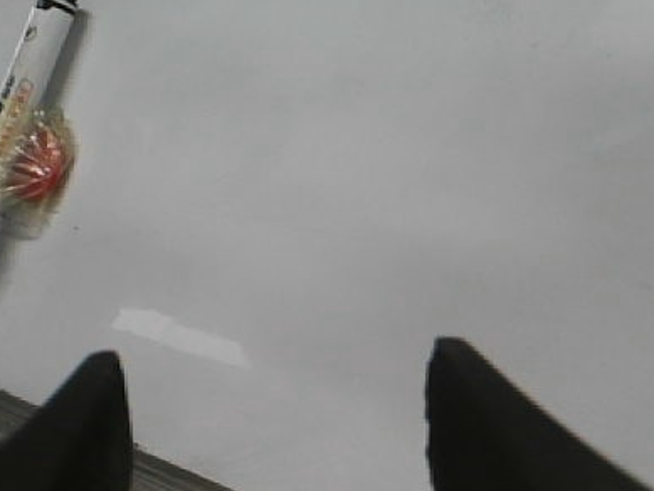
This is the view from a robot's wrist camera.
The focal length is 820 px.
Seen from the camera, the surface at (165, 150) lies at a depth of 0.306 m.
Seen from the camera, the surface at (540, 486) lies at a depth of 0.080 m.
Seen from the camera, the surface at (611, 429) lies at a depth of 0.239 m.
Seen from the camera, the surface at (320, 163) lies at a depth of 0.280 m.
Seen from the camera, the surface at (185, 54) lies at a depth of 0.307 m.
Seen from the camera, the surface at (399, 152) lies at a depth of 0.269 m.
